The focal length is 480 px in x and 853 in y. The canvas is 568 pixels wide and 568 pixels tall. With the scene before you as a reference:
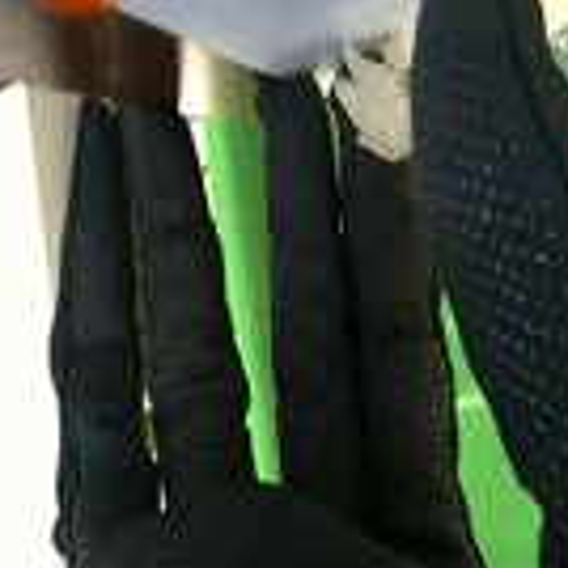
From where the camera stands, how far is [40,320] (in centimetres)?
270.9

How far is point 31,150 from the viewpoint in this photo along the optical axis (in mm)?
2623

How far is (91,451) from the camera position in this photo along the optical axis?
0.107 m

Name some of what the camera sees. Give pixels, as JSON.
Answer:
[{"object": "white flower", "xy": [379, 103]}]

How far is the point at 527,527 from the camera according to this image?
1299mm

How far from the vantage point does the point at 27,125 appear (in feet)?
8.559

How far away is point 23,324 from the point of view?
2731 mm

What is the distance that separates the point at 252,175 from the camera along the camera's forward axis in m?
1.421
